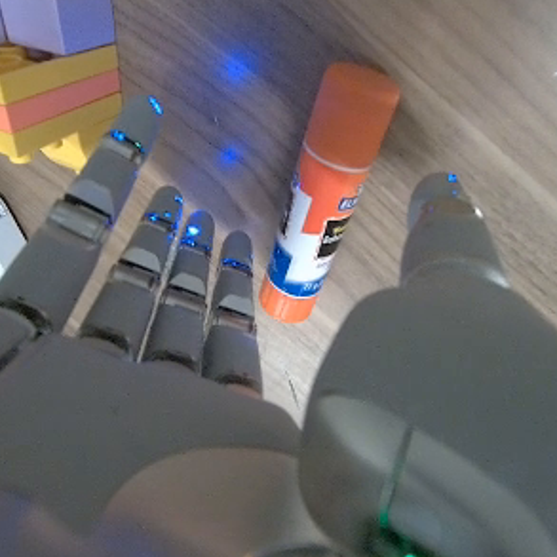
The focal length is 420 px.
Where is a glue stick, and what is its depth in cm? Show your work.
Location: (316, 227)
Edge pixels: (270, 316), (370, 67)
Size in pixels = sqrt((370 - 270)**2 + (316 - 67)**2) = 268 px
Real size ~ 10.4 cm
Depth = focal length * real size / size in pixels = 420 * 10.4 / 268 = 16.3 cm
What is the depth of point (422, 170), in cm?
16.2
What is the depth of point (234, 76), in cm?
17.6
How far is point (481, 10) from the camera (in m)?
0.130
